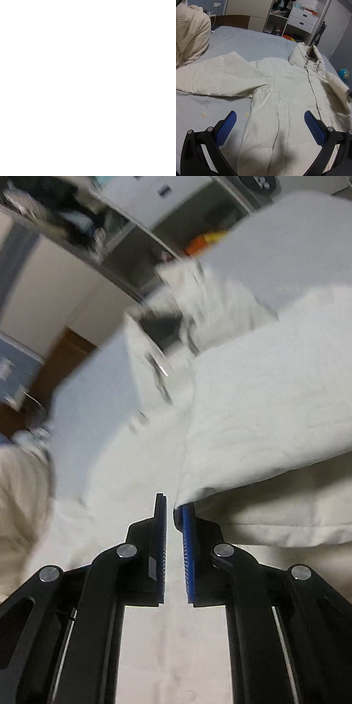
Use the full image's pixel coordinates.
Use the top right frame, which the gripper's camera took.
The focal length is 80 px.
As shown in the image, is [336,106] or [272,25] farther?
[272,25]

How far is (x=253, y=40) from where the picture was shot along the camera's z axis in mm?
602

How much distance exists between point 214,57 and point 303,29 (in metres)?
1.562

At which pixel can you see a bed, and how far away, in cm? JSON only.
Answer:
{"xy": [250, 39], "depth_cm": 60.1}

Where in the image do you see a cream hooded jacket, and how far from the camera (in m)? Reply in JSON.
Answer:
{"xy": [284, 103], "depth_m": 0.227}

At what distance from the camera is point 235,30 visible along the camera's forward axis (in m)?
0.748

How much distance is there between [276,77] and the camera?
284 millimetres

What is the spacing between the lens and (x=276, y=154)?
119mm

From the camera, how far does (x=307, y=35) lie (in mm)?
1279

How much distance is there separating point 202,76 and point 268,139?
27.9cm

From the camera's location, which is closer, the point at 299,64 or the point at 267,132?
the point at 267,132

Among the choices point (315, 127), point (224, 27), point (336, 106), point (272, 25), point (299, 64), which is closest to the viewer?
point (315, 127)

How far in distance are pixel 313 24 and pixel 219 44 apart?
1.555 m

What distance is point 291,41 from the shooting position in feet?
2.608

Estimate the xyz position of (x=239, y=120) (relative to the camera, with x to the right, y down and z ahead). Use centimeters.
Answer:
(-6.2, 7.8, 18.8)

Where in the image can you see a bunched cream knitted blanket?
(183,40)

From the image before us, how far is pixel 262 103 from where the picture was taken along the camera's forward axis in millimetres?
197

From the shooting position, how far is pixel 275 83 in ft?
0.855

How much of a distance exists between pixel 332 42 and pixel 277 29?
58.94 inches

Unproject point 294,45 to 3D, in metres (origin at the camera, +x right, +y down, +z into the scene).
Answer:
(0.319, -0.455, 0.754)
